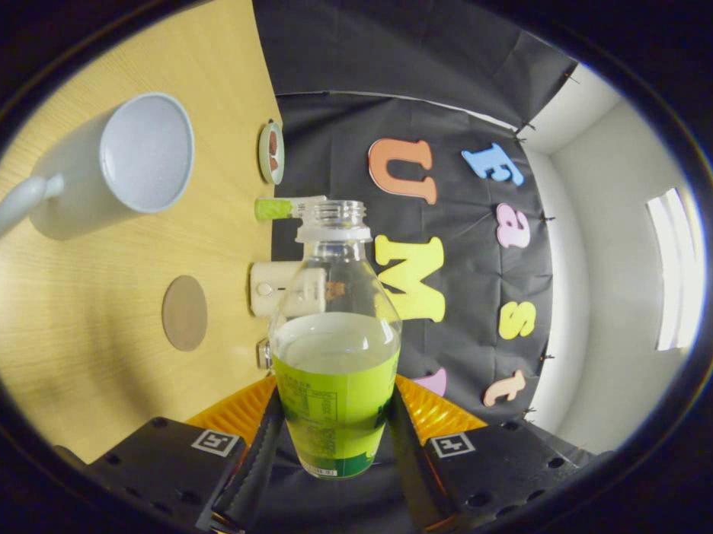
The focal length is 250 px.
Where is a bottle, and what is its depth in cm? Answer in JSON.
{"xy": [334, 325], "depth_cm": 9.5}
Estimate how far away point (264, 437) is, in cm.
7.8
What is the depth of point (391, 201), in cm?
84.8
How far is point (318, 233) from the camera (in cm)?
9.9
